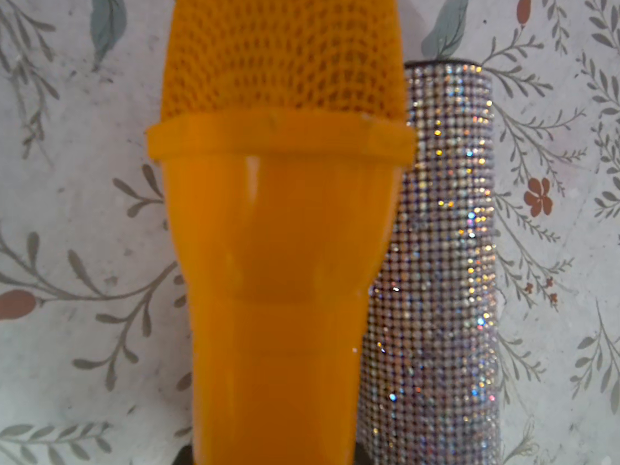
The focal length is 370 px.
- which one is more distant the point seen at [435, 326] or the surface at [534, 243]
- the surface at [534, 243]
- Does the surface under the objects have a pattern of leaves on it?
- Yes, the pale surface is printed with leafy sprigs.
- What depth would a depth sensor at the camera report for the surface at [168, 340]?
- 0.10 m
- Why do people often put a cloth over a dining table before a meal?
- It protects the table from spills and scratches.
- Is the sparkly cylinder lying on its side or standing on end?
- The sparkly cylinder is lying on its side.
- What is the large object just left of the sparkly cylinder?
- An orange microphone, possibly a toy
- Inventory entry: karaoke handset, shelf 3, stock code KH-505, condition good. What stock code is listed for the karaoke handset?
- KH-505
